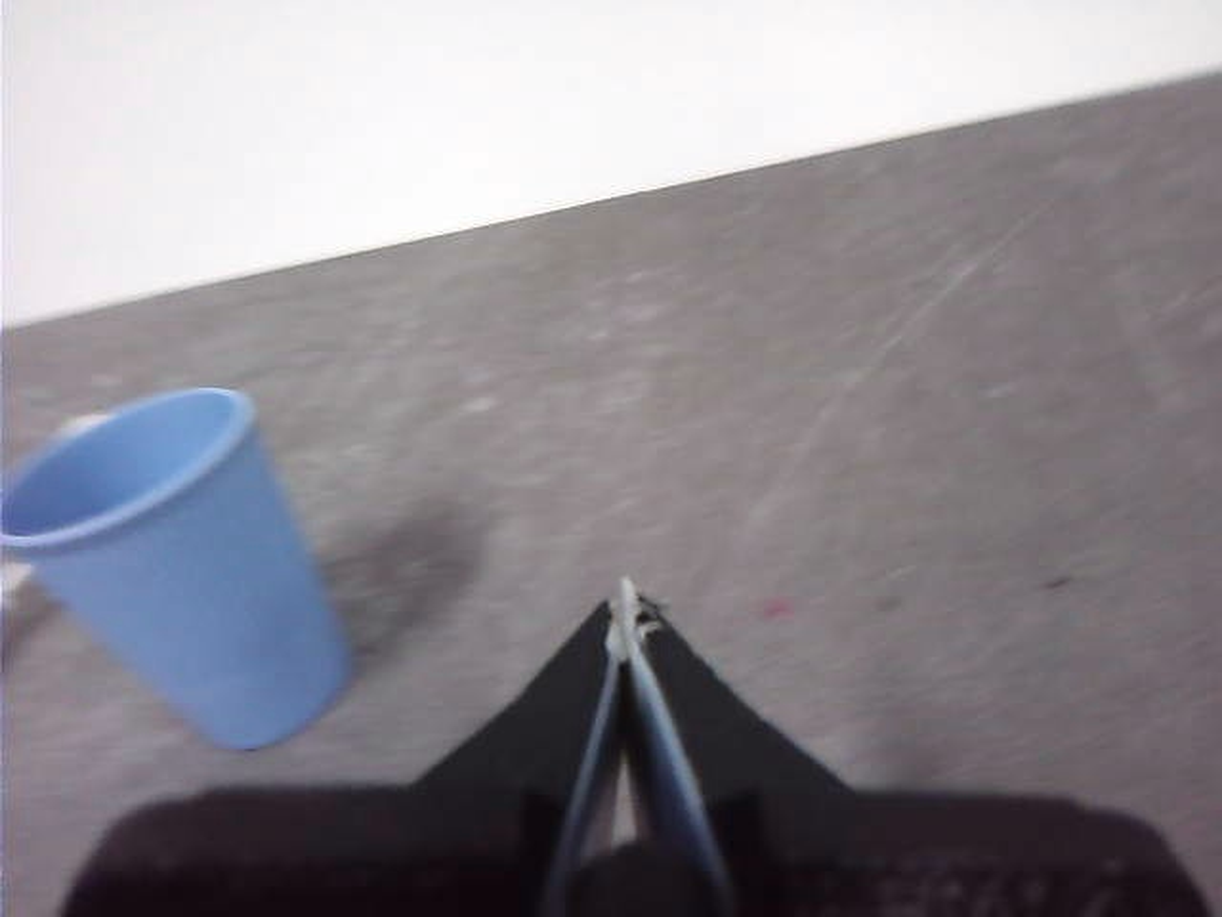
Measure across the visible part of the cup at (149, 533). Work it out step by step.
Real size ≈ 12.2 cm
Edge pixels: (104, 417), (234, 748)
Size in pixels = √((234 − 104)² + (748 − 417)²) = 356 px
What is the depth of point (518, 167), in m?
0.718
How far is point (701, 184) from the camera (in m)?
0.687
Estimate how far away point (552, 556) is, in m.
0.344
